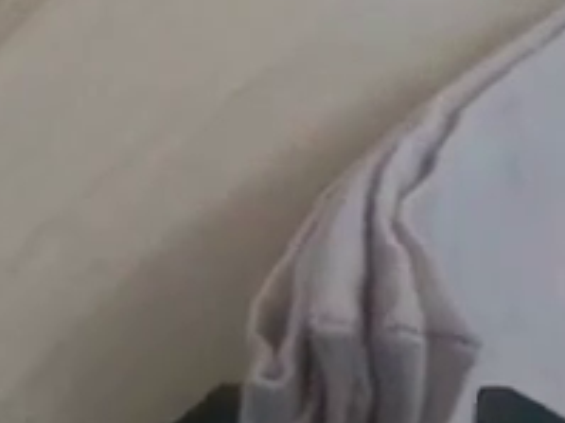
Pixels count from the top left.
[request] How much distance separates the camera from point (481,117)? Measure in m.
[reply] That's 0.13 m.
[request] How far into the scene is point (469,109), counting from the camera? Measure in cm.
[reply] Depth: 13 cm.
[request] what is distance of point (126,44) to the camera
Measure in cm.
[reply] It's about 10 cm away.
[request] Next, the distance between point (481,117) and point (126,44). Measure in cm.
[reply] Around 5 cm.
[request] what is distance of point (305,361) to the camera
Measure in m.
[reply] I'd say 0.10 m.
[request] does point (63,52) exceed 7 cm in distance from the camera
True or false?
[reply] True
